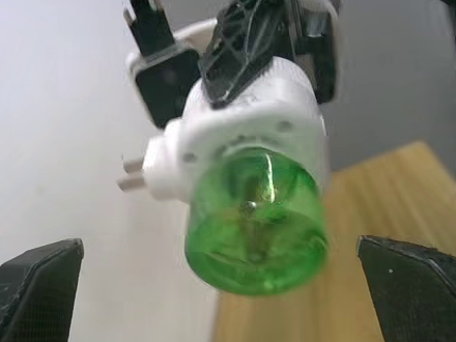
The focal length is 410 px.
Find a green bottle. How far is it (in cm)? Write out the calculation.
Position in the image: (253, 259)
Edge pixels: (255, 148), (255, 294)
Span in the image = 294 - 148 = 146 px
Physical span ≈ 5.2 cm
Depth = focal length × physical span / span in the image = 410 × 5.2 / 146 = 14.6 cm
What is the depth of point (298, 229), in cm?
13.1
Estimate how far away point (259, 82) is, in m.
0.147
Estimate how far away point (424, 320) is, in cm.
7.6
